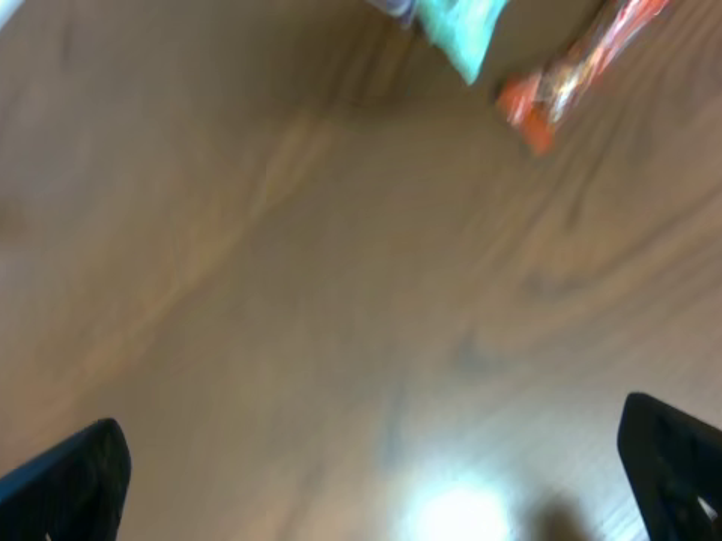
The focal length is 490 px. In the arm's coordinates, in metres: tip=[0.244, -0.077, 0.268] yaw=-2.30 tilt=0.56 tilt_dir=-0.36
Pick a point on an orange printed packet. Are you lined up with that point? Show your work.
Orange printed packet: at (537, 98)
Spot straight below the gripper: (443, 349)
Error right in the picture ≈ 0.071 m
Error up in the picture ≈ 0.187 m
Picture right, in the arm's axes = (cos(yaw), sin(yaw)) = (cos(-2.30), sin(-2.30)) = (-0.666, -0.746)
Picture up, in the arm's axes = (-sin(yaw), cos(yaw)) = (0.746, -0.666)
Move = error right × picture right + error up × picture up = 0.071 × (-0.666, -0.746) + 0.187 × (0.746, -0.666) = (0.092, -0.178) m
Target = tip + move = (0.244, -0.077) + (0.092, -0.178) = (0.336, -0.255) m
Distance to move = √(0.092² + (-0.178)²) = 0.200 m
Lined up (within 0.02 m)? 0.200 ≥ 0.02, so no
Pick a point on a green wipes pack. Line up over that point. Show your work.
Green wipes pack: at (464, 24)
Spot straight below the gripper: (443, 349)
Error right in the picture ≈ 0.019 m
Error up in the picture ≈ 0.242 m
Picture right, in the arm's axes = (cos(yaw), sin(yaw)) = (cos(-2.30), sin(-2.30)) = (-0.666, -0.746)
Picture up, in the arm's axes = (-sin(yaw), cos(yaw)) = (0.746, -0.666)
Move = error right × picture right + error up × picture up = 0.019 × (-0.666, -0.746) + 0.242 × (0.746, -0.666) = (0.168, -0.175) m
Target = tip + move = (0.244, -0.077) + (0.168, -0.175) = (0.412, -0.252) m
Distance to move = √(0.168² + (-0.175)²) = 0.243 m
Lined up before moving (within 0.02 m)? 0.243 ≥ 0.02, so no
